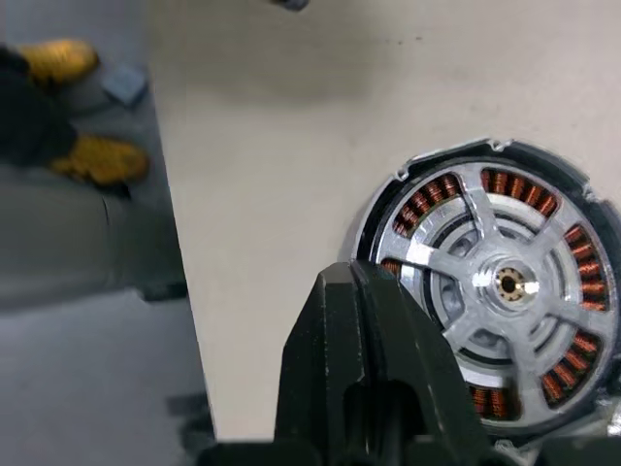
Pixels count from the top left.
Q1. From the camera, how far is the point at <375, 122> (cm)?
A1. 14.3 cm

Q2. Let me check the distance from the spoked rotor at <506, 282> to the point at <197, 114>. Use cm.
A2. 11.9 cm

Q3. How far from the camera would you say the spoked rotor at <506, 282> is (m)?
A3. 0.117 m

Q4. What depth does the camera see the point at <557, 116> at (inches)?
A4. 6.0 in

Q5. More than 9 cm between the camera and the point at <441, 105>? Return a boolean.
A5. True

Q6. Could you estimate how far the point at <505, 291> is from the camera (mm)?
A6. 116 mm

